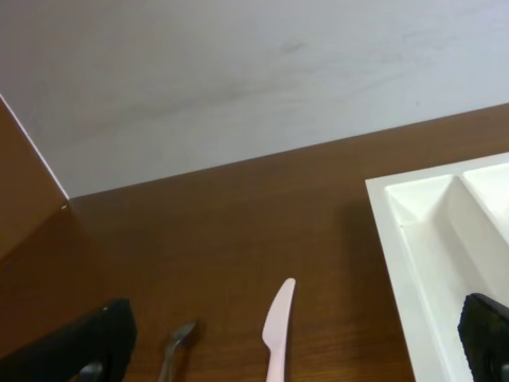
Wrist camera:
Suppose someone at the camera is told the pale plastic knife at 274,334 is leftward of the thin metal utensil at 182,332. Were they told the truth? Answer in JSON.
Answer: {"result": "no"}
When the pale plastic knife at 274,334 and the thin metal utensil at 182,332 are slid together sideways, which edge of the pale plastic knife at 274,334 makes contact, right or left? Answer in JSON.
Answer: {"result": "left"}
